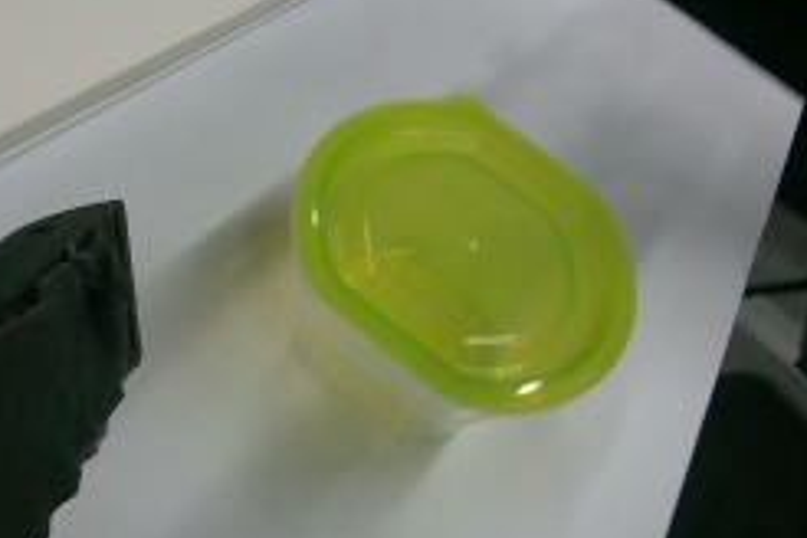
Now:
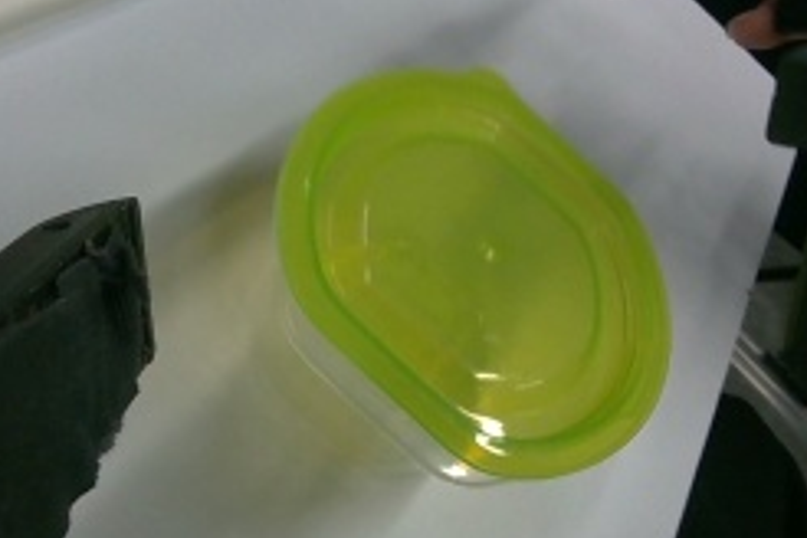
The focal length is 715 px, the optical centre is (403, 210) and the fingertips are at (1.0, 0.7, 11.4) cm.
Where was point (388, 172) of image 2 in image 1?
[383, 187]
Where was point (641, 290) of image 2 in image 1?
[608, 256]
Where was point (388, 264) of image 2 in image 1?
[389, 259]
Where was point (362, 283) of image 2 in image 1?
[368, 275]
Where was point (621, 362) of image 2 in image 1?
[596, 314]
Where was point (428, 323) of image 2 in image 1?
[428, 304]
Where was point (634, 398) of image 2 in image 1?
[609, 344]
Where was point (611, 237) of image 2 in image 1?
[579, 219]
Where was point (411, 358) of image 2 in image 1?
[416, 332]
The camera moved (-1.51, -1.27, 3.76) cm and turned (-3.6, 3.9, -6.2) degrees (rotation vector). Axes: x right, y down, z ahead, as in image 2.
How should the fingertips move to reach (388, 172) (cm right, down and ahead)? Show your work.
Same point in image 1: (383, 187)
Lens distortion: small
Without the rotation = (383, 187) rotated by (3.6, -3.9, 6.2) degrees = (339, 137)
Shift in x = 339 - 388 = -49 px
Pixels from centre = 339 - 403 = -64 px
Depth = (focal length * move right - pixels from centre * move ahead) / shift = (715 * (-1.51) - (-64) * 3.76) / (-49) = (-1079.65 - (-240.64)) / (-49) = -839.01 / (-49) = 17.1 cm
Right of the camera = (x - centre x) * depth / focal length = (388 - 403) * 17.1 / 715 = -0.4 cm
Down from the camera = (y - centre y) * depth / focal length = (172 - 210) * 17.1 / 715 = -0.9 cm
Offset = (right, down, depth) - fingertips = (-0.4, -0.9, 17.1) - (1.0, 0.7, 11.4) = (-1.4, -1.6, 5.7) cm
Between the fingers? no
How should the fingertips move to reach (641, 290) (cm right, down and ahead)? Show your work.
Same point in image 1: (608, 256)
Lens distortion: small
Without the rotation = (608, 256) rotated by (3.6, -3.9, 6.2) degrees = (552, 230)
Shift in x = 552 - 641 = -89 px
Pixels from centre = 552 - 403 = 149 px
Depth = (focal length * move right - pixels from centre * move ahead) / shift = (715 * (-1.51) - 149 * 3.76) / (-89) = (-1079.65 - 560.24) / (-89) = -1639.89 / (-89) = 18.4 cm
Right of the camera = (x - centre x) * depth / focal length = (641 - 403) * 18.4 / 715 = 6.1 cm
Down from the camera = (y - centre y) * depth / focal length = (290 - 210) * 18.4 / 715 = 2.1 cm
Offset = (right, down, depth) - fingertips = (6.1, 2.1, 18.4) - (1.0, 0.7, 11.4) = (5.1, 1.4, 7.0) cm
Between the fingers? no
